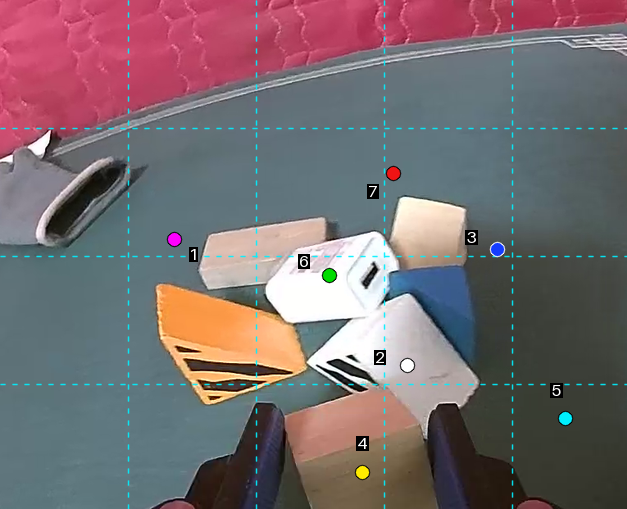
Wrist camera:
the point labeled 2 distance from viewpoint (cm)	15.8
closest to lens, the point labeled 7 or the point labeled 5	point labeled 5
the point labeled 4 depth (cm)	10.8
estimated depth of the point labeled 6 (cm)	18.0
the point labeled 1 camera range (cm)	28.2
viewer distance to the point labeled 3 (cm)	21.9
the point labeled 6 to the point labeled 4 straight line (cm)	8.4
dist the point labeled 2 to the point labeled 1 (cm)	17.1
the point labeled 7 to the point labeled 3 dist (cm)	8.9
